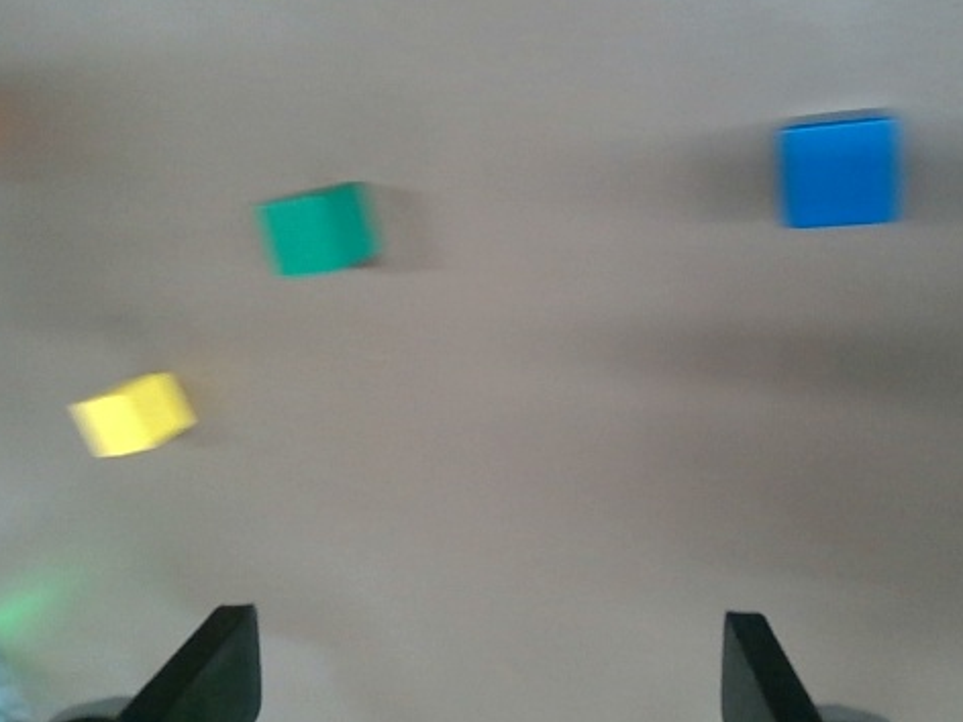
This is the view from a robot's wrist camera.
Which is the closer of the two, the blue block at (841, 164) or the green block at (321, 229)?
The blue block
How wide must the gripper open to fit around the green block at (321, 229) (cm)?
5 centimeters
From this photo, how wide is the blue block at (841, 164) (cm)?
5 centimeters
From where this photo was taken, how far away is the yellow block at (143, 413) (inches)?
25 inches
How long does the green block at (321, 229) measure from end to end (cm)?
7 centimeters
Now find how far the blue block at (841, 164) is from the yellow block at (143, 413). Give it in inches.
22 inches
